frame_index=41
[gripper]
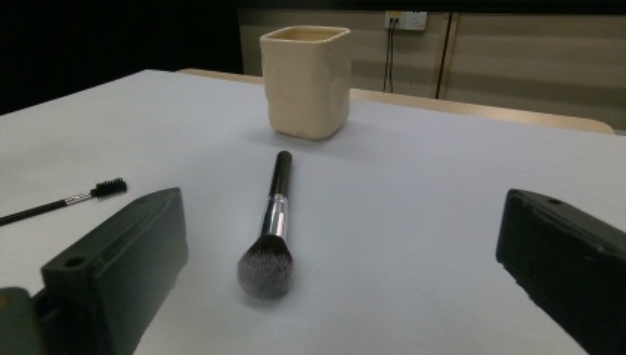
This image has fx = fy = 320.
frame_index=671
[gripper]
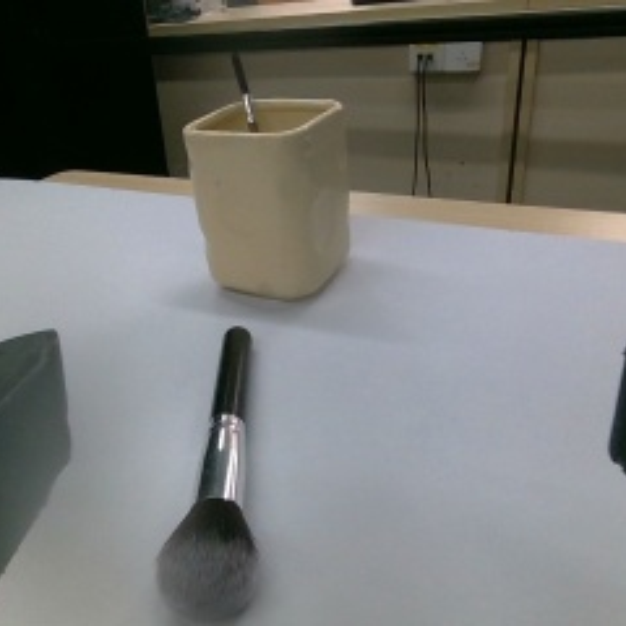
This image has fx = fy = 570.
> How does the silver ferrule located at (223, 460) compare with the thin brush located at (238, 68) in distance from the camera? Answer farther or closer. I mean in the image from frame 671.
Closer.
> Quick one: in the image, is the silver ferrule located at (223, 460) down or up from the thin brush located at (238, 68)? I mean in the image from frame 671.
Down.
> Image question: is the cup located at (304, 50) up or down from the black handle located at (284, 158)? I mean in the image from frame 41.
Up.
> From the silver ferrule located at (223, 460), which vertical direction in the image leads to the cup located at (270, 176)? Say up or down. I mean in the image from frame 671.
Up.
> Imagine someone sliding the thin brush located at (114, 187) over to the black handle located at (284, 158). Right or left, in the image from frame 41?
Right.
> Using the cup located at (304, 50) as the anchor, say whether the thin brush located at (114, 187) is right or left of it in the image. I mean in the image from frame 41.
Left.
